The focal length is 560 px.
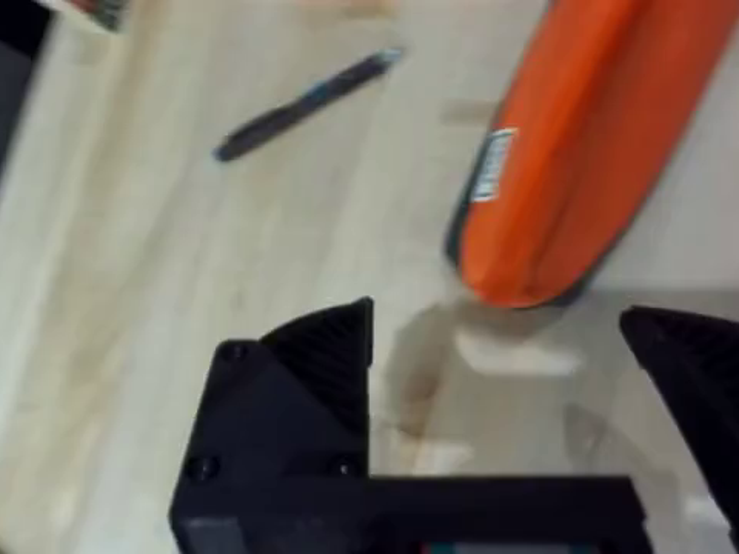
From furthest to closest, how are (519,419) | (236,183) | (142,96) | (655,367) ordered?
(142,96) → (236,183) → (519,419) → (655,367)

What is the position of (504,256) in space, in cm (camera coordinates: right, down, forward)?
(5.9, -0.9, 24.4)

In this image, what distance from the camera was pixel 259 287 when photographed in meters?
0.37

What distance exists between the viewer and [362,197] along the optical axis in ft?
1.17

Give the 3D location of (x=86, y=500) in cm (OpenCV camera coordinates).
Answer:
(-19.5, 15.5, 38.6)

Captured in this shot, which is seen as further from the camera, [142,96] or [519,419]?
[142,96]

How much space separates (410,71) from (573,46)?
0.13 meters

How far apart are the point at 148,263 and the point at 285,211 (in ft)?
0.37

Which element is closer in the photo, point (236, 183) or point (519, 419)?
point (519, 419)

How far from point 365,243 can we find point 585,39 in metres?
0.16

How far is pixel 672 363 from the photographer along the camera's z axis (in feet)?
0.58

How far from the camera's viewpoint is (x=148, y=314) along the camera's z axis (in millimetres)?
398

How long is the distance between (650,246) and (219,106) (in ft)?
0.99

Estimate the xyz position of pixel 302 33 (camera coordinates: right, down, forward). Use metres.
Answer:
(-0.047, -0.171, 0.395)

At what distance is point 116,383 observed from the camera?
15.59 inches

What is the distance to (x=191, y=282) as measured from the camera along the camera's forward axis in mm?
390

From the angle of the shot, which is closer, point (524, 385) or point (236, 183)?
point (524, 385)

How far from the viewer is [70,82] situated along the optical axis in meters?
0.47

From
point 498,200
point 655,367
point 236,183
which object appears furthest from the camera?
point 236,183

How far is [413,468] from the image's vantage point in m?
0.32

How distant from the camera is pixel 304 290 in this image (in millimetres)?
359

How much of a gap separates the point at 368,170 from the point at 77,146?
0.25 meters

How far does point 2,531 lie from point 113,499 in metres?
0.10
